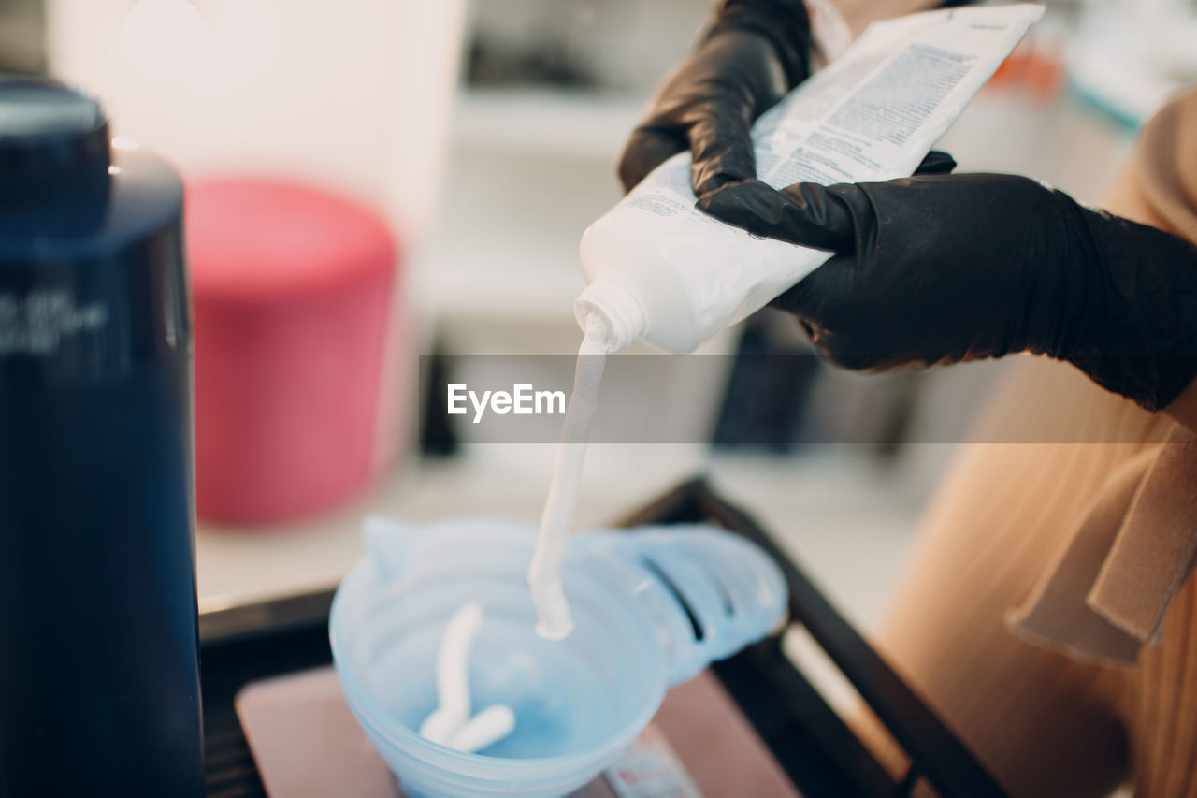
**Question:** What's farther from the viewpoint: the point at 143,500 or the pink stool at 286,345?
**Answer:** The pink stool at 286,345

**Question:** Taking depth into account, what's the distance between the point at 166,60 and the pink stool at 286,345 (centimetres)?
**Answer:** 40.2 cm

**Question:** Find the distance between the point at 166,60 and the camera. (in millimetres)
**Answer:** 1527 mm

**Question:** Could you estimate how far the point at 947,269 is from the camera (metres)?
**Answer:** 0.767 m

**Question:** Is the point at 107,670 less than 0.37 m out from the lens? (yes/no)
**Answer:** No

